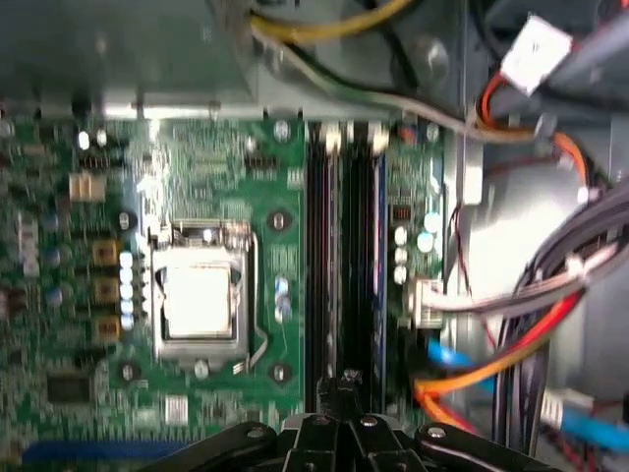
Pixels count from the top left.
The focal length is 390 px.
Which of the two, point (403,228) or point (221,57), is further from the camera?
point (403,228)
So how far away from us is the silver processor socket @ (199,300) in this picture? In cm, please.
18.6
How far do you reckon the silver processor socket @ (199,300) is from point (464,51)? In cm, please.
18.0
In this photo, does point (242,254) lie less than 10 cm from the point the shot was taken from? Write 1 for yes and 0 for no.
0
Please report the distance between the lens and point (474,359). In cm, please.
21.0
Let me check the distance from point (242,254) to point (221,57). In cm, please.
8.7
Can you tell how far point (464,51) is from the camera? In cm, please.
19.5
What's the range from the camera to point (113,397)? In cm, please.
19.4
